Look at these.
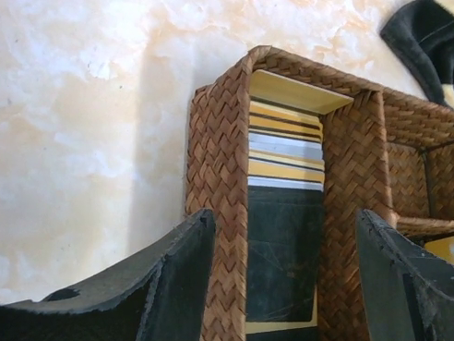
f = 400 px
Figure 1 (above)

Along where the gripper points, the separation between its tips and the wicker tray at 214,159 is 0.074 m.
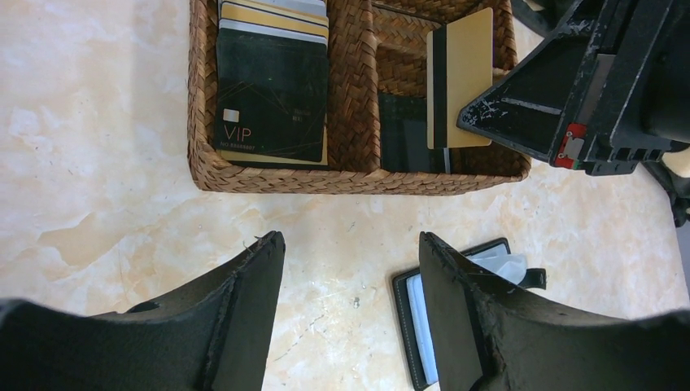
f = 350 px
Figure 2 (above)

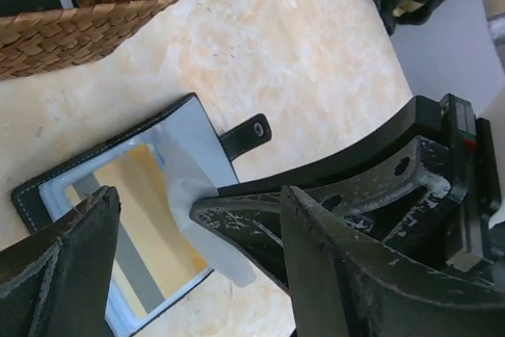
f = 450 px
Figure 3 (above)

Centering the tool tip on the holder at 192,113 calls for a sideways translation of 0.004 m to the left.
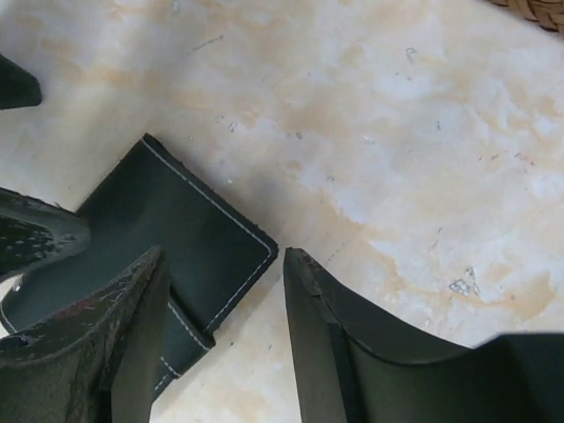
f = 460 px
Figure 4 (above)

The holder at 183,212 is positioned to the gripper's left.
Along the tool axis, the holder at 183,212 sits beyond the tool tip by 0.032 m.
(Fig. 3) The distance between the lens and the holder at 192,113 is 0.310 m.
